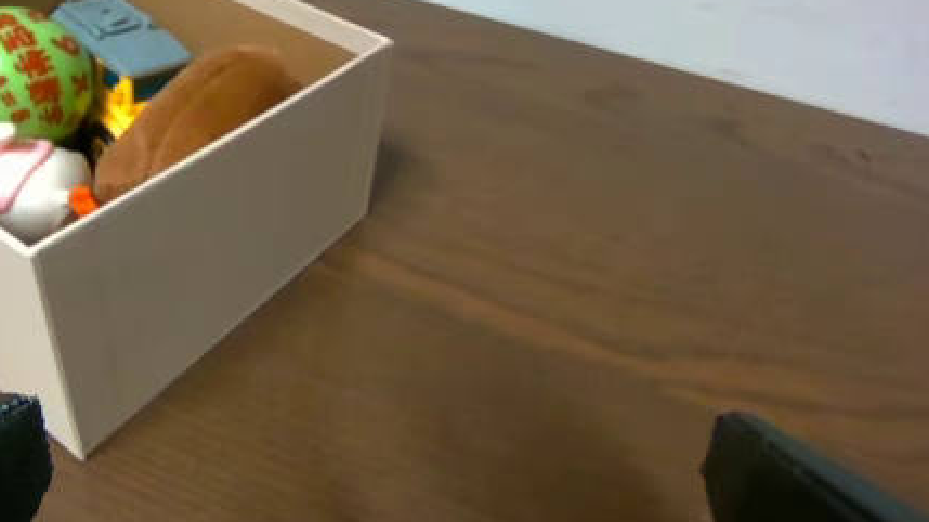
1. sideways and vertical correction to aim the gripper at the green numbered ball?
0.153 meters left; 0.002 meters up.
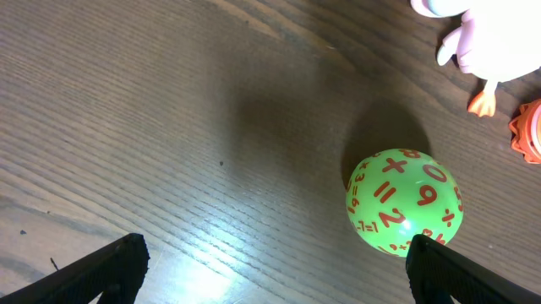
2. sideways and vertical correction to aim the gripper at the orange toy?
0.182 meters right; 0.003 meters up.
